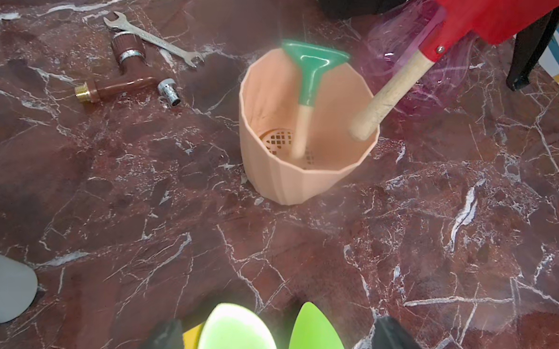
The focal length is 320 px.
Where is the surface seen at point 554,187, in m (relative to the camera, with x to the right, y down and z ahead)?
(0.418, 0.017, 0.485)

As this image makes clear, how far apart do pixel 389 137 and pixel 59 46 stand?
46.5 centimetres

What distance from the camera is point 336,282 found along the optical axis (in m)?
0.363

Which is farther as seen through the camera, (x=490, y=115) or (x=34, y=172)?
(x=490, y=115)

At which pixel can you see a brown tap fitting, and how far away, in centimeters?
[118,86], 37.8 centimeters

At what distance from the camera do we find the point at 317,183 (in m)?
0.294

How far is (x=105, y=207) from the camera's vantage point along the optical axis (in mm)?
341

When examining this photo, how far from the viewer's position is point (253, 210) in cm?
37.4

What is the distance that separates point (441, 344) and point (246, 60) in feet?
1.351

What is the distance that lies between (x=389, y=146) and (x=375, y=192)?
75mm

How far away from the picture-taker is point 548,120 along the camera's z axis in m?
0.544

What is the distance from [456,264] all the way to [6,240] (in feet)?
1.632

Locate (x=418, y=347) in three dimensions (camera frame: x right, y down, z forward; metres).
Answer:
(0.034, 0.040, 0.081)

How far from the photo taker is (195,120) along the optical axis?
1.324 feet

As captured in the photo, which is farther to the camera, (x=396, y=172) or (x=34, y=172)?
(x=396, y=172)

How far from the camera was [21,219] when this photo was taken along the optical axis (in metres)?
0.320

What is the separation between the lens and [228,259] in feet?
1.141

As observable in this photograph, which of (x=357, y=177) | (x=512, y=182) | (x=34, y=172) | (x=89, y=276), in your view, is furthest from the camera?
(x=512, y=182)
